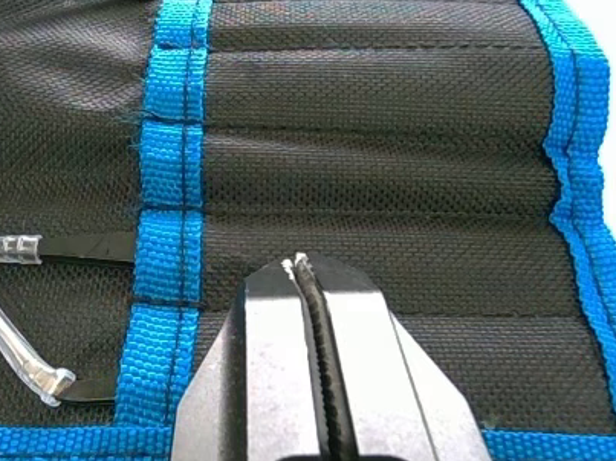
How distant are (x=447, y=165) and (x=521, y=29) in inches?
1.39

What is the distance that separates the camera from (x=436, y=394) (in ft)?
0.22

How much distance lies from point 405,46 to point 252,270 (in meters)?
0.06

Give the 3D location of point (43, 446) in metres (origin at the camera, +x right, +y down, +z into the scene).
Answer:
(-0.041, 0.033, 0.088)

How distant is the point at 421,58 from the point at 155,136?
0.179ft

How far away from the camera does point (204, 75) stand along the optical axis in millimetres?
116

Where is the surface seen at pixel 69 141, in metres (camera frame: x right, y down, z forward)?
(-0.046, -0.017, 0.112)

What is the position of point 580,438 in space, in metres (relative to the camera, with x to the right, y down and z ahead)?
(0.041, 0.032, 0.095)

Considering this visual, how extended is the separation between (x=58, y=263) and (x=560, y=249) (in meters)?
0.09

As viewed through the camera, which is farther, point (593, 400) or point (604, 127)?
point (604, 127)

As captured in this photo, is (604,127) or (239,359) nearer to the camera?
(239,359)

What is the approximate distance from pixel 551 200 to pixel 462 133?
0.070 feet

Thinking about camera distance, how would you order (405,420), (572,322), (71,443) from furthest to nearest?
1. (572,322)
2. (71,443)
3. (405,420)

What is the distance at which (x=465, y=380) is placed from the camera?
9.9 centimetres

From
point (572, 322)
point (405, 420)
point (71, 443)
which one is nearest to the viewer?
point (405, 420)

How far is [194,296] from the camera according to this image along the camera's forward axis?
103 millimetres

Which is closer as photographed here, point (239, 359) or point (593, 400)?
point (239, 359)

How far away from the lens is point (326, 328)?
71 mm

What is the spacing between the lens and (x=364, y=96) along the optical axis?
11.7 centimetres

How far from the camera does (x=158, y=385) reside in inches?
3.65

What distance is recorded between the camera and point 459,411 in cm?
6.5

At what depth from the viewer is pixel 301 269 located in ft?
0.27

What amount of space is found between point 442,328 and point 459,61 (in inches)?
2.08
